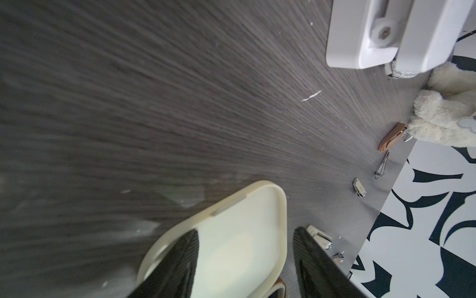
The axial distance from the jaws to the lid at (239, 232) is 1.6 cm.
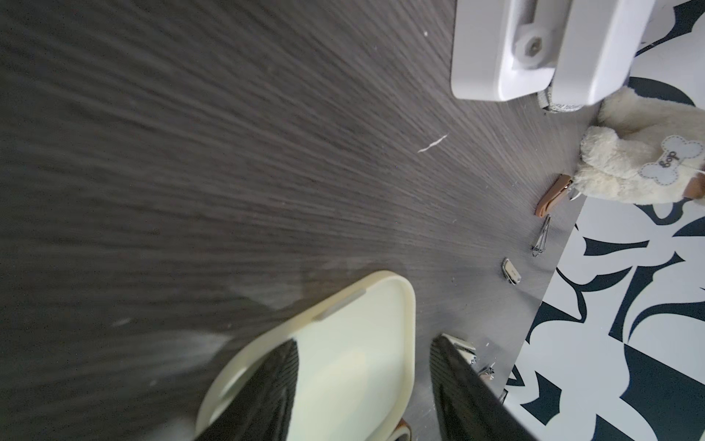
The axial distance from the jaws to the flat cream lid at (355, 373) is 1.3 cm.
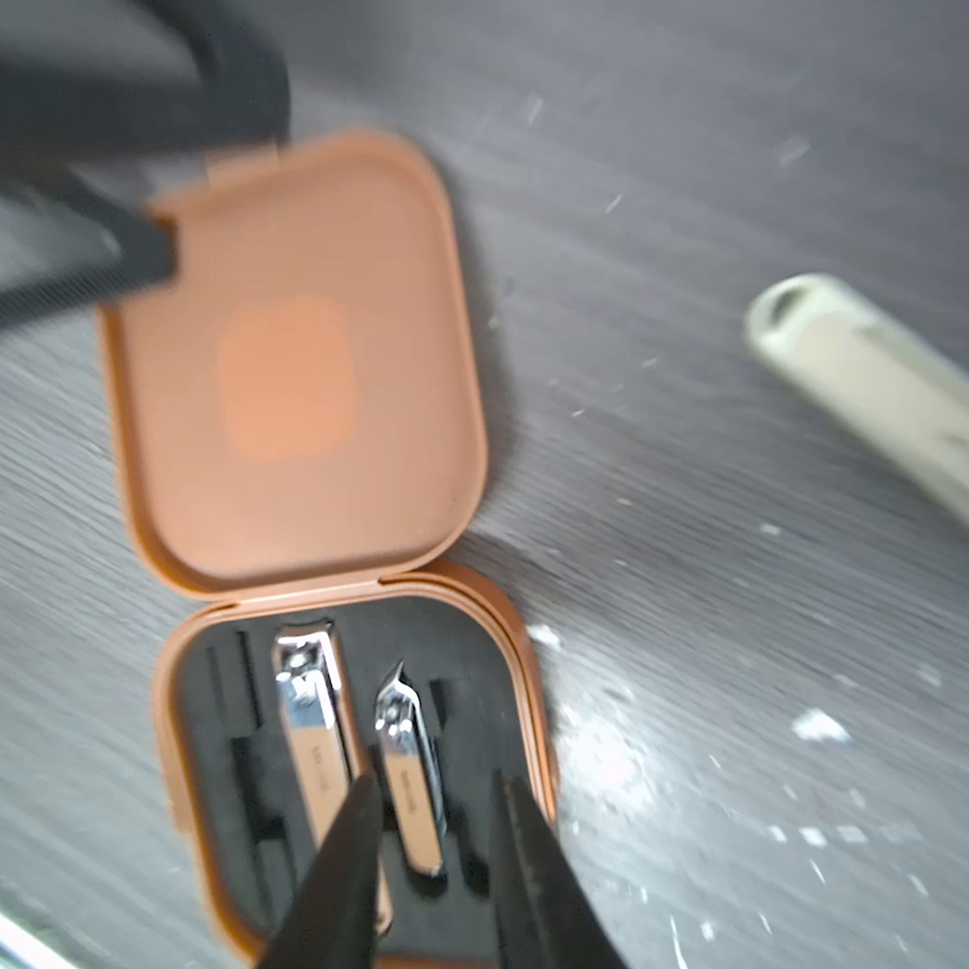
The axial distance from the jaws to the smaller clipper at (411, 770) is 3.7 cm.
